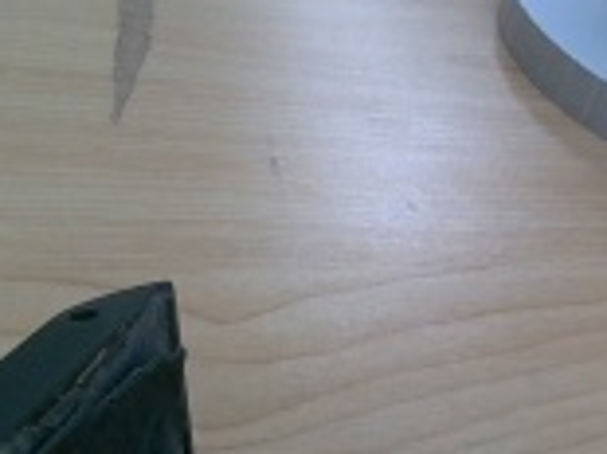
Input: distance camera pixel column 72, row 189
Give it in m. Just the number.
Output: 0.190
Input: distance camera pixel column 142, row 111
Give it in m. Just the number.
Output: 0.217
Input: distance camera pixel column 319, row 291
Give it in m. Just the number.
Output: 0.173
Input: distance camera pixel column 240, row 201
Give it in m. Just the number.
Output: 0.193
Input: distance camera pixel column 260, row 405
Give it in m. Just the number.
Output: 0.149
